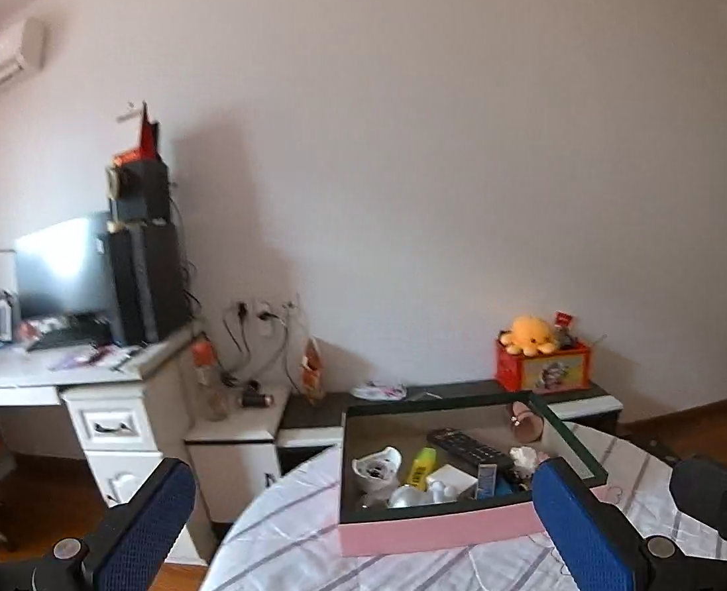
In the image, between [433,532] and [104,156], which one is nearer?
[433,532]

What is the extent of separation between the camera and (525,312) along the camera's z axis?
1.500 m

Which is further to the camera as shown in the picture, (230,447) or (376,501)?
(230,447)

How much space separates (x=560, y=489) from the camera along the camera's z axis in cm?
8.5

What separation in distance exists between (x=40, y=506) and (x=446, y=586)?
1951mm

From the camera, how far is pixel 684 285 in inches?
59.44

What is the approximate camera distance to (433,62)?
136.5cm

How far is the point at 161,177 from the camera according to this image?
1.228m

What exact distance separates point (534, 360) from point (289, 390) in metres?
0.885

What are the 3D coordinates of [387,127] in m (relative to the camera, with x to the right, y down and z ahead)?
(0.086, -0.611, 1.394)

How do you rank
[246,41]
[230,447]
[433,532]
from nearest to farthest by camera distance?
[433,532], [230,447], [246,41]

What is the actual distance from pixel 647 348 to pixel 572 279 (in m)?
0.560

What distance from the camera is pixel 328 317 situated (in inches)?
58.14

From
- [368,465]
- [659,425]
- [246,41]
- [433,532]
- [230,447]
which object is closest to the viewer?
[433,532]

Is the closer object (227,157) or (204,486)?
(204,486)

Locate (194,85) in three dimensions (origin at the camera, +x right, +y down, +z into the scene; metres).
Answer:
(-0.642, -0.831, 1.340)

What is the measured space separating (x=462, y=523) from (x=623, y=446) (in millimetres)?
296

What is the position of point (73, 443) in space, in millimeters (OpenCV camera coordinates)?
(-1434, 684, 1542)

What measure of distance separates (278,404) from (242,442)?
0.227 m

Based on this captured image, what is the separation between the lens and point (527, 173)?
4.694 feet

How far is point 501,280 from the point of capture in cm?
148.0

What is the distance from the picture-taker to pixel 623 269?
1.492m

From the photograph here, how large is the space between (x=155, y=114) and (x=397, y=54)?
37.43 inches
